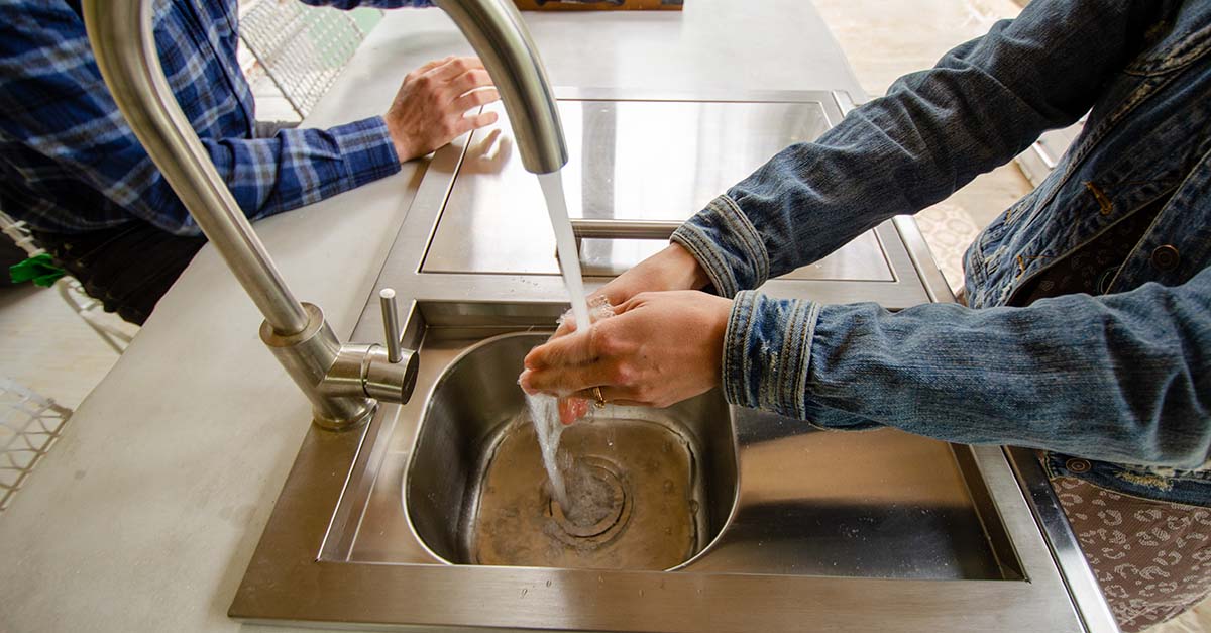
Prompt: How far back from the lens is the drain strainer at (591, 505), in m?
Response: 0.780 m

Prompt: How far do you reckon the stainless steel counter insert at (625, 183) is from the drain strainer at (591, 505), in m?
Response: 0.424 m

Prompt: Which has more distance from the camera: point (401, 428) or point (884, 243)?
Response: point (884, 243)

Prompt: Distance from point (884, 243) to point (290, 250), in m?
Response: 0.729 m

Prompt: Tell which is farther away: point (1191, 131) or the stainless steel counter insert at (625, 183).
Response: the stainless steel counter insert at (625, 183)

Prompt: At what distance from the camera does point (290, 250) appear, in m?
Response: 0.851 m

